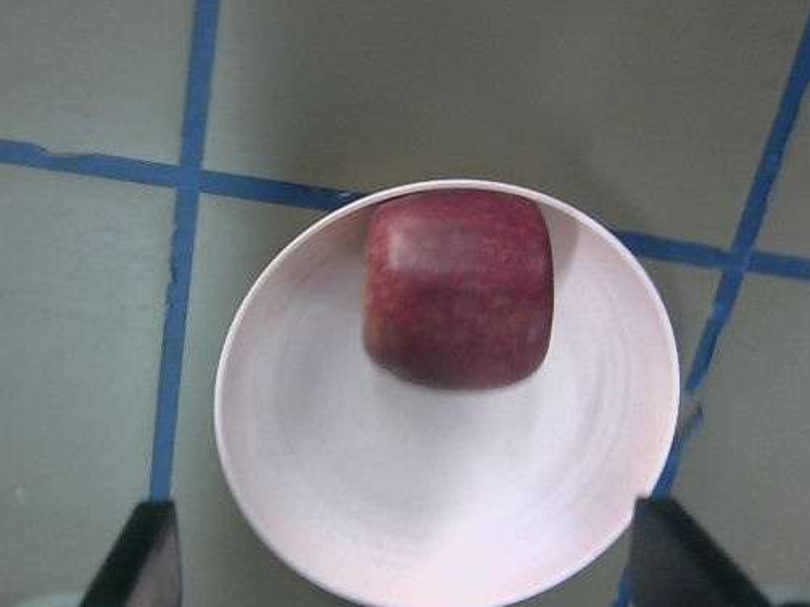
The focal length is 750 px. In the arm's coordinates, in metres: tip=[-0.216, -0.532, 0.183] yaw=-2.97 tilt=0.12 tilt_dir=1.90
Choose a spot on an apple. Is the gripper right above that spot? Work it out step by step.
Apple: pixel (458, 276)
Going straight down, the gripper lands at: (381, 342)
Offset right in the picture ≈ 0.026 m
Offset up in the picture ≈ 0.025 m
Picture right, in the arm's axes = (cos(yaw), sin(yaw)) = (cos(-2.97), sin(-2.97)) = (-0.985, -0.171)
Picture up, in the arm's axes = (-sin(yaw), cos(yaw)) = (0.171, -0.985)
Move = offset right × picture right + offset up × picture up = 0.026 × (-0.985, -0.171) + 0.025 × (0.171, -0.985) = (-0.021, -0.029) m
Goal = tip + move = (-0.216, -0.532) + (-0.021, -0.029) = (-0.237, -0.561) m
Length of the move = √((-0.021)² + (-0.029)²) = 0.036 m
Lined up (within 0.02 m)? 0.036 ≥ 0.02, so no
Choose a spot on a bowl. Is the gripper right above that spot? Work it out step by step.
Bowl: pixel (419, 501)
Going straight down, the gripper lands at: (381, 342)
Offset right in the picture ≈ 0.020 m
Offset up in the picture ≈ -0.105 m
Picture right, in the arm's axes = (cos(yaw), sin(yaw)) = (cos(-2.97), sin(-2.97)) = (-0.985, -0.171)
Picture up, in the arm's axes = (-sin(yaw), cos(yaw)) = (0.171, -0.985)
Move = offset right × picture right + offset up × picture up = 0.020 × (-0.985, -0.171) + (-0.105) × (0.171, -0.985) = (-0.038, 0.100) m
Goal = tip + move = (-0.216, -0.532) + (-0.038, 0.100) = (-0.254, -0.432) m
Length of the move = √((-0.038)² + 0.100²) = 0.107 m
Lined up (within 0.02 m)? 0.107 ≥ 0.02, so no
